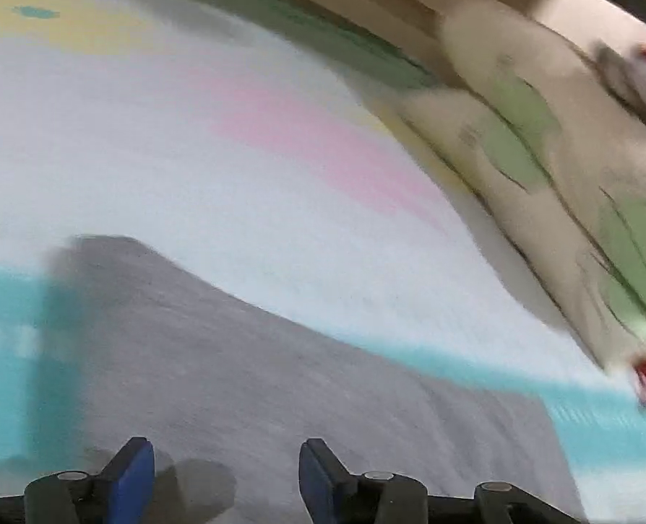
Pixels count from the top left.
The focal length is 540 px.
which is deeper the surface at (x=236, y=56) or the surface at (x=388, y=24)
the surface at (x=388, y=24)
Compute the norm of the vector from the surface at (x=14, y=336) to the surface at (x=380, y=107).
about 77.8 cm
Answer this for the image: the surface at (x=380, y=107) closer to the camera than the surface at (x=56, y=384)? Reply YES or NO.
NO
